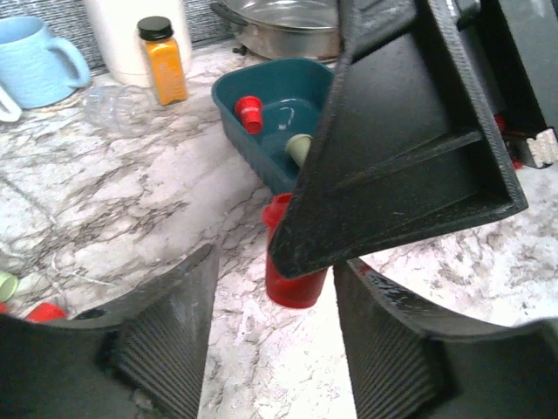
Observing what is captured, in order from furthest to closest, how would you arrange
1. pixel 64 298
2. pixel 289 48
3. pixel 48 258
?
pixel 289 48 > pixel 48 258 > pixel 64 298

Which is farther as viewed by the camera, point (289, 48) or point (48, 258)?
point (289, 48)

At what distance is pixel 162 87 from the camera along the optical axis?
1.542 feet

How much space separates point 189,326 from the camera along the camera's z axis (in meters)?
0.106

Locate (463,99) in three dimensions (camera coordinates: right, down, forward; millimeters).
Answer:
(50, -30, 91)

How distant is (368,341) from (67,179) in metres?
0.419

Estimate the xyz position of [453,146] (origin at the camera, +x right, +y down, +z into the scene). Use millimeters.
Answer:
(50, -18, 96)

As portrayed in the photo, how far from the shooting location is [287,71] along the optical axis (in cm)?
47.3

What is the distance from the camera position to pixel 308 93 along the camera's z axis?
0.490 metres

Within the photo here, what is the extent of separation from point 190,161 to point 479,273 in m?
0.346

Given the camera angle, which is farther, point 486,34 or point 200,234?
point 200,234

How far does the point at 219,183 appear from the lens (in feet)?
1.324

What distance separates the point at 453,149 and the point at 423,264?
273 mm

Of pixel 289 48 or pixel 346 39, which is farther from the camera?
pixel 289 48

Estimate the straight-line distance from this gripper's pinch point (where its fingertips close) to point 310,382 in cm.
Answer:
17.6

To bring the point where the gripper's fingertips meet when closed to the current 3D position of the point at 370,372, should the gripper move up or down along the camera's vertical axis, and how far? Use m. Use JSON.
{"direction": "down", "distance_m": 0.022}

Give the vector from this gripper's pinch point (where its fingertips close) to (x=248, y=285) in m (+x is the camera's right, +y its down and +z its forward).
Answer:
(-0.022, 0.053, 0.176)

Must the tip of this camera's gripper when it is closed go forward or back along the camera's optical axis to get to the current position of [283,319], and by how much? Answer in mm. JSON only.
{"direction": "forward", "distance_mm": 156}

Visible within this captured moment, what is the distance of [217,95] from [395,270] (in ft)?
0.934

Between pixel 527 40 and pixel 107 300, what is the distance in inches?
13.26

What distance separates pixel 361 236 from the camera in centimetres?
11.8

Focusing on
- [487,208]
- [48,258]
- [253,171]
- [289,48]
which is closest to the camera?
[487,208]

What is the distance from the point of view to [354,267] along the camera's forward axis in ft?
0.369

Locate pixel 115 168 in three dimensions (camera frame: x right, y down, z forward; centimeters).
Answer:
(-19.8, -5.1, 41.2)

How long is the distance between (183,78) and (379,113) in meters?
0.434

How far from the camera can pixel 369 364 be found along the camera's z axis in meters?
0.086

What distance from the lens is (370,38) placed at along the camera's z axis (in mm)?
94
